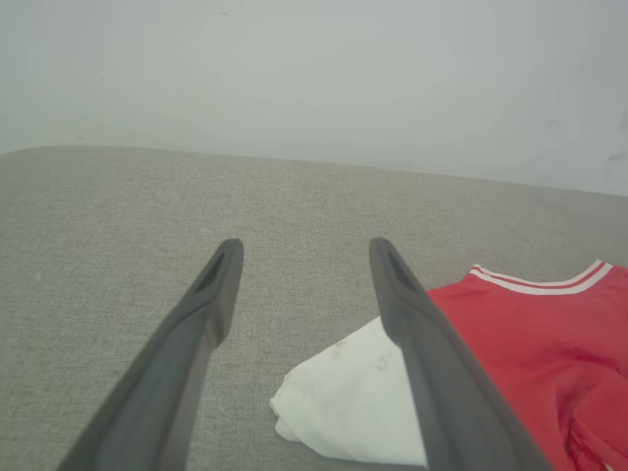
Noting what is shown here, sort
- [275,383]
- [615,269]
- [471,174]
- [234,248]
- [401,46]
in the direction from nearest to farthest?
[234,248]
[275,383]
[615,269]
[401,46]
[471,174]

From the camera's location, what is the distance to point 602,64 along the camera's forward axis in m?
0.56

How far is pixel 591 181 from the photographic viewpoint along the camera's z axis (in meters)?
0.72

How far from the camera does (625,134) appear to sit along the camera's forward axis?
65.4 centimetres

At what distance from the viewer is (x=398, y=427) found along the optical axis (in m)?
0.18

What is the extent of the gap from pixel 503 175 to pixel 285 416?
2.318ft

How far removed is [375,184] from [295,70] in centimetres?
26.5

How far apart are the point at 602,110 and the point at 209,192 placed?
77.9 cm

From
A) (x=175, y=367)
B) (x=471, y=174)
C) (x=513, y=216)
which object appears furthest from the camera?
(x=471, y=174)

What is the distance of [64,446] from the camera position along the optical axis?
161 millimetres

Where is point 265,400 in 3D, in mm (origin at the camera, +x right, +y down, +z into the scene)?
(-28, 97, 190)

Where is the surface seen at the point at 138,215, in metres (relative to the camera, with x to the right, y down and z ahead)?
(-0.167, -0.019, 0.304)

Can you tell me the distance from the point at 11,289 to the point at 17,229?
77 mm

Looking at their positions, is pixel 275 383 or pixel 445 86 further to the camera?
pixel 445 86

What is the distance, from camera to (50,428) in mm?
165

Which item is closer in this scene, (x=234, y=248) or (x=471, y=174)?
(x=234, y=248)

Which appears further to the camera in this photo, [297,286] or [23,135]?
[23,135]

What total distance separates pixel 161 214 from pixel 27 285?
0.12 meters

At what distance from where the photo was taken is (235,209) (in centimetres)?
33.0

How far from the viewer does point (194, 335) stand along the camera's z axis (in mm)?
71

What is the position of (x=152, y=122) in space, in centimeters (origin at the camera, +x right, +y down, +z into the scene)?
(-29.0, -20.3, 57.0)

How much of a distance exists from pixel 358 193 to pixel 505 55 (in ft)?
1.36

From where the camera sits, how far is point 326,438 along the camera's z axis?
176 mm
